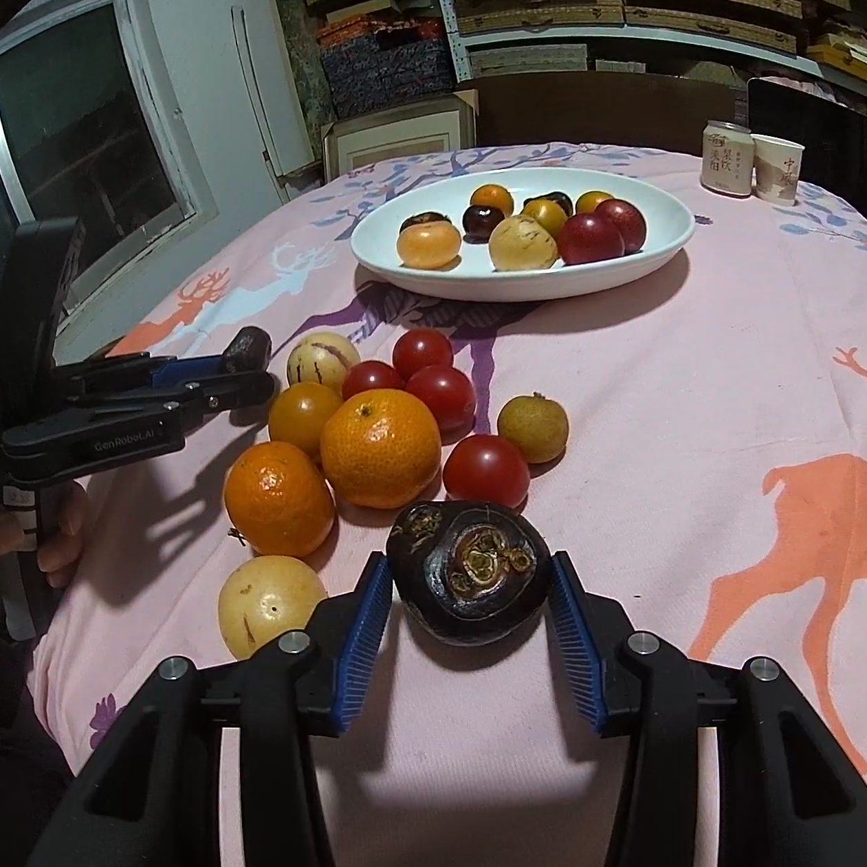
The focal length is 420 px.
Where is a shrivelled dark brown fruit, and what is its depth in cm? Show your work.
Location: (469, 565)
Opposite edges: (469, 501), (469, 645)
Size in the image = 645 - 501 = 144 px
Real size ≈ 4.0 cm
Depth = focal length · real size / size in the image = 420 · 4.0 / 144 = 11.7 cm
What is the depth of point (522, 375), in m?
0.204
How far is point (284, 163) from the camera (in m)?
1.235
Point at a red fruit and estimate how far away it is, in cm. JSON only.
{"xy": [619, 212], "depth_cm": 22.8}
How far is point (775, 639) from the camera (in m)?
0.102
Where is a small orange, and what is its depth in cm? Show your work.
Location: (382, 444)
Opposite edges: (320, 448), (440, 448)
Size in the image = 440 - 320 = 120 px
Real size ≈ 4.4 cm
Depth = focal length · real size / size in the image = 420 · 4.4 / 120 = 15.4 cm
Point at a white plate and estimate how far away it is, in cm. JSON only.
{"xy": [474, 280], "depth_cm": 20.5}
